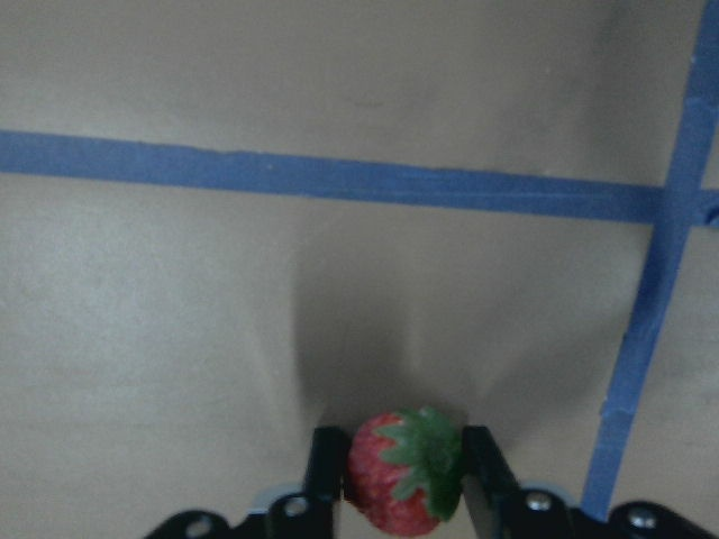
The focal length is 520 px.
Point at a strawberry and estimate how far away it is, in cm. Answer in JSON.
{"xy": [406, 454], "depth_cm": 12.8}
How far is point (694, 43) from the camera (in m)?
0.13
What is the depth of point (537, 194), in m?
0.14
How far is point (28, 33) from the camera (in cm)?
11.7
